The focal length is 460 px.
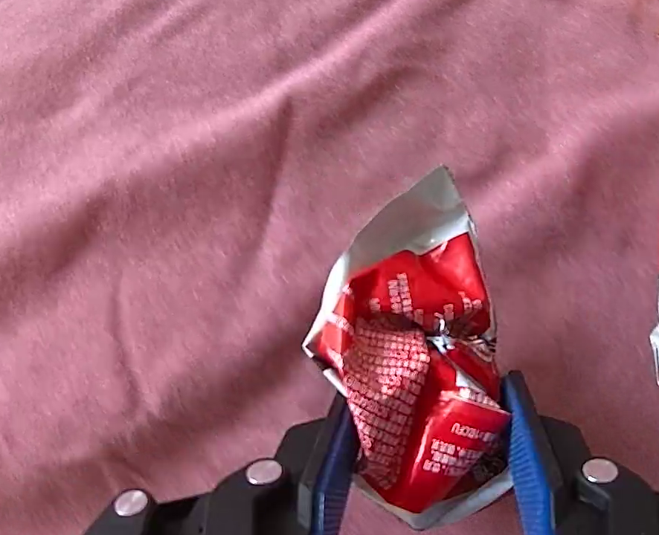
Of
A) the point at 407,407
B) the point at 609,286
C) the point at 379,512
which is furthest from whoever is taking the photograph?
the point at 609,286

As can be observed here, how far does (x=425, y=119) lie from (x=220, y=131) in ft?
0.245

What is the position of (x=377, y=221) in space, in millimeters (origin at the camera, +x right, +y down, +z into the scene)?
(12, -11, 111)

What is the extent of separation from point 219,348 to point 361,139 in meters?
0.085

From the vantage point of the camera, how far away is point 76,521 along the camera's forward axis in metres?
0.119

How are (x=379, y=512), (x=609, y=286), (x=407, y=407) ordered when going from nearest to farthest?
(x=407, y=407)
(x=379, y=512)
(x=609, y=286)

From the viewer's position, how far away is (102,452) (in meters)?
0.125

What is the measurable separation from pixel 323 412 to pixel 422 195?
0.235 feet

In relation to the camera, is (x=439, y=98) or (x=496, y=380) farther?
(x=439, y=98)

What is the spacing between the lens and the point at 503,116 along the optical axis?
16.5cm

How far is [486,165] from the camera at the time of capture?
159 mm

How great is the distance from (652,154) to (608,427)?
0.126 metres

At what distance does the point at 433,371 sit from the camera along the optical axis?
0.098 metres

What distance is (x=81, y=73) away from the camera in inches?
6.09

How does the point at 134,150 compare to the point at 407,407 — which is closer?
the point at 407,407

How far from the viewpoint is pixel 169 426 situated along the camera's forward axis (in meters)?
0.130

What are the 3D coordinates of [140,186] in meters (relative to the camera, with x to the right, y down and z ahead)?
(-0.066, -0.027, 0.145)

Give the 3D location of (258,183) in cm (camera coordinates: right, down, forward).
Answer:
(-2.4, -2.7, 15.0)

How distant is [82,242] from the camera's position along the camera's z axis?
0.140 m

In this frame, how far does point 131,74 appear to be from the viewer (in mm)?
156

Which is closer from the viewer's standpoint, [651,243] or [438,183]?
[438,183]

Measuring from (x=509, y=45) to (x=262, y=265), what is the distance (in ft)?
0.465

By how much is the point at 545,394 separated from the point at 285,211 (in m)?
0.109
